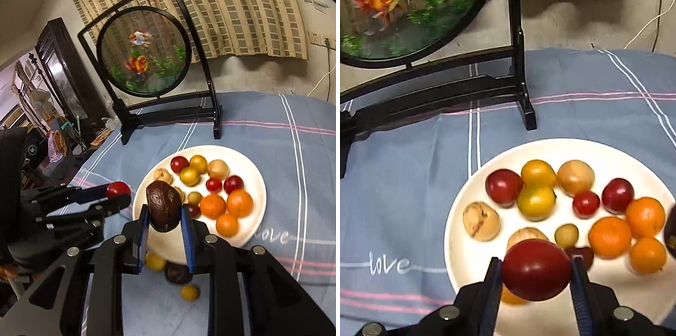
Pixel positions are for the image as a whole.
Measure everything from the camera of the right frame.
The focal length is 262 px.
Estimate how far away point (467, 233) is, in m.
0.27
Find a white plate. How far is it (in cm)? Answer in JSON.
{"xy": [625, 163], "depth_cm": 31.2}
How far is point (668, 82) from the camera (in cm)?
45.4
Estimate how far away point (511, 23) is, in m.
0.32
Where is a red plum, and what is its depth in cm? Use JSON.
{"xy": [536, 268], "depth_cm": 10.9}
